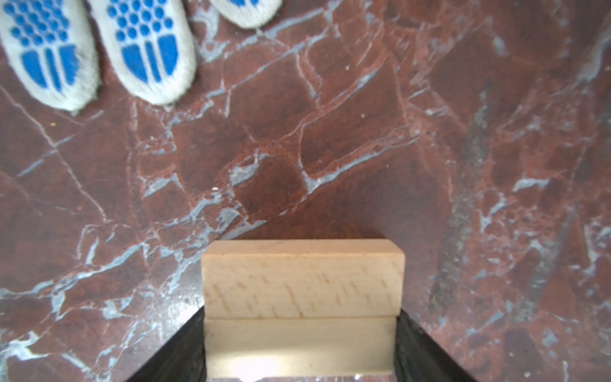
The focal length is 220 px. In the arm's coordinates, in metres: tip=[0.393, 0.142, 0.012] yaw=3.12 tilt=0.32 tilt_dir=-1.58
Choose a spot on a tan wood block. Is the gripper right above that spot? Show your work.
Tan wood block: pixel (299, 344)
Where the gripper would land: (295, 316)
Gap right in the picture ≈ 0.002 m
Gap up in the picture ≈ -0.001 m
Picture right, in the arm's axes = (cos(yaw), sin(yaw)) = (cos(3.12), sin(3.12)) = (-1.000, 0.022)
Picture up, in the arm's axes = (-sin(yaw), cos(yaw)) = (-0.022, -1.000)
Move = gap right * picture right + gap up * picture up = 0.002 * (-1.000, 0.022) + (-0.001) * (-0.022, -1.000) = (-0.002, 0.001) m
Target = tip + move = (0.393, 0.142) + (-0.002, 0.001) = (0.391, 0.143) m
Distance to move = sqrt((-0.002)^2 + 0.001^2) = 0.002 m
Lined up (within 0.02 m)? 0.002 < 0.02, so yes
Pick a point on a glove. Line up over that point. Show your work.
Glove: pixel (145, 49)
Where the gripper would land: (295, 316)
Gap right in the picture ≈ -0.052 m
Gap up in the picture ≈ 0.099 m
Picture right, in the arm's axes = (cos(yaw), sin(yaw)) = (cos(3.12), sin(3.12)) = (-1.000, 0.022)
Picture up, in the arm's axes = (-sin(yaw), cos(yaw)) = (-0.022, -1.000)
Move = gap right * picture right + gap up * picture up = -0.052 * (-1.000, 0.022) + 0.099 * (-0.022, -1.000) = (0.050, -0.100) m
Target = tip + move = (0.393, 0.142) + (0.050, -0.100) = (0.443, 0.042) m
Distance to move = sqrt(0.050^2 + (-0.100)^2) = 0.112 m
Lined up to begin with (within 0.02 m)? 0.112 >= 0.02, so no
